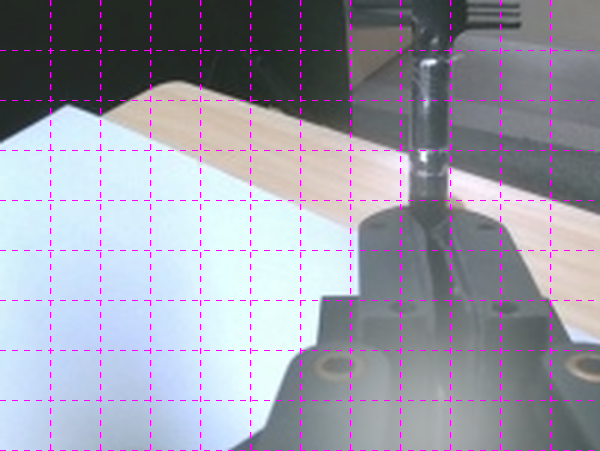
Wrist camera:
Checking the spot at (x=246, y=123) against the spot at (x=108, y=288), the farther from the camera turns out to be the spot at (x=246, y=123).
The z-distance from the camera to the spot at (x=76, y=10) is 130.7 cm.
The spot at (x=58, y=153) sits 51.8 cm from the camera.
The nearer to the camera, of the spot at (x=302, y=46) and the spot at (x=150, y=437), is the spot at (x=150, y=437).
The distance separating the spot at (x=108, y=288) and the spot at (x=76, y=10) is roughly 108.4 cm.
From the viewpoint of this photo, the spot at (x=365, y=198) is 42.6 cm away.
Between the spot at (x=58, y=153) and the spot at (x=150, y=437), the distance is 29.5 cm.
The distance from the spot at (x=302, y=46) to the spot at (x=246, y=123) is 89.9 cm.
